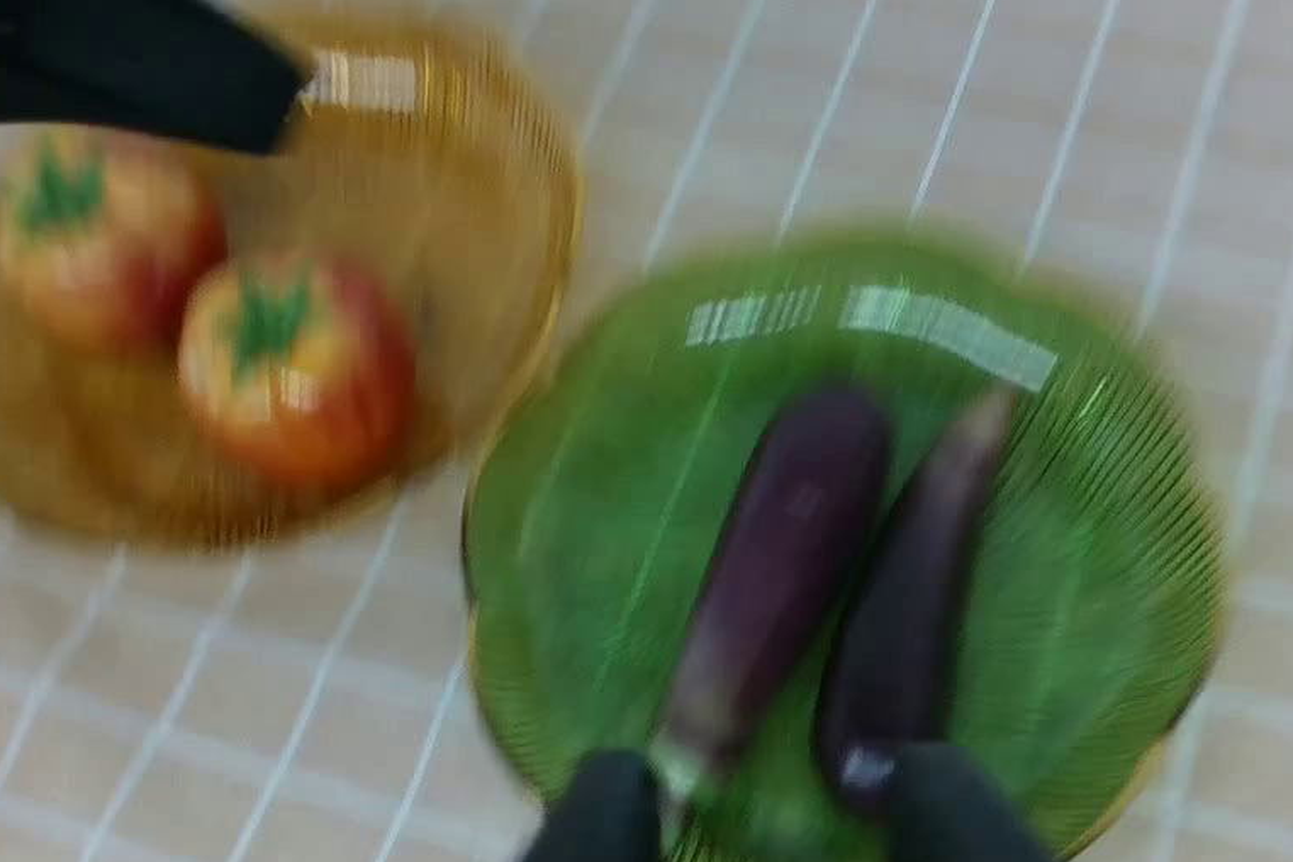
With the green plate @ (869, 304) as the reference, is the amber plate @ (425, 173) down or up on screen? up
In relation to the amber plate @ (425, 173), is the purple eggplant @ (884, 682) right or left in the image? right
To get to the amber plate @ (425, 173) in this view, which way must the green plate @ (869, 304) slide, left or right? left
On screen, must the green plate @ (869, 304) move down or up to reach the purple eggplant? down
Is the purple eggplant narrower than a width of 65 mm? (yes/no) yes
